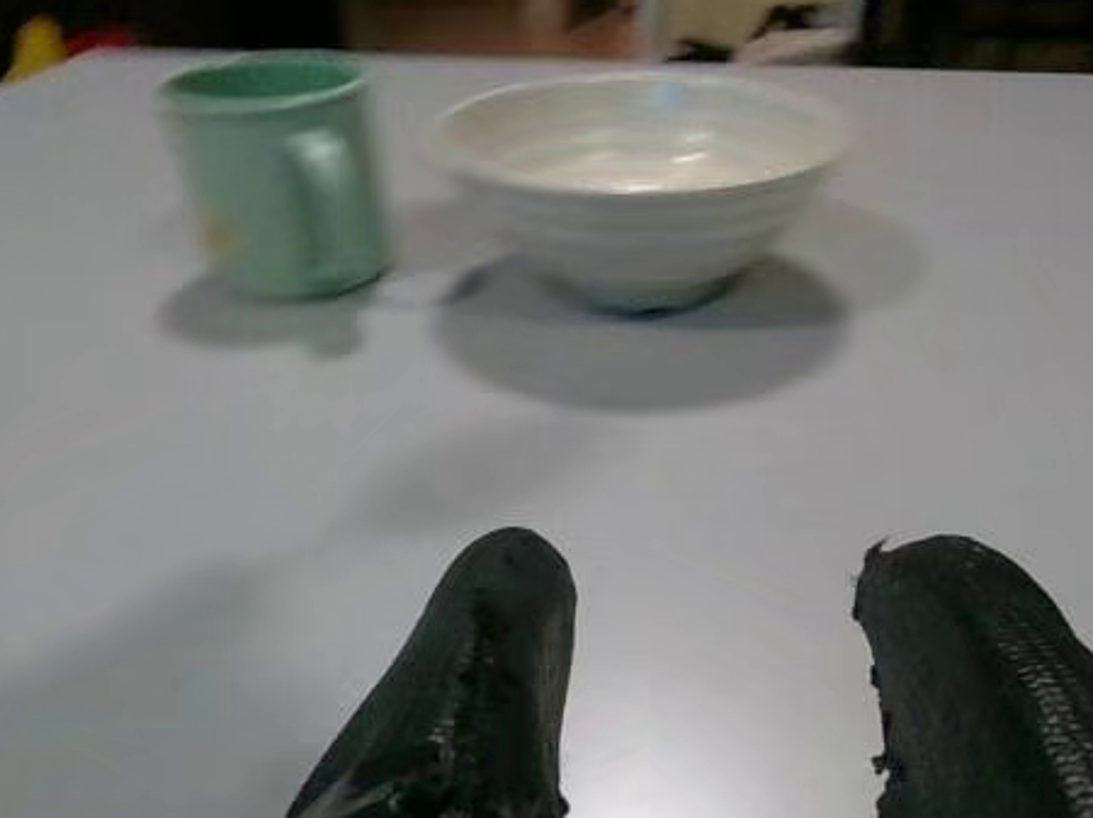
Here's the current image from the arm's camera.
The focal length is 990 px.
A gripper closing on the mug needs an opening of about 71 millimetres.
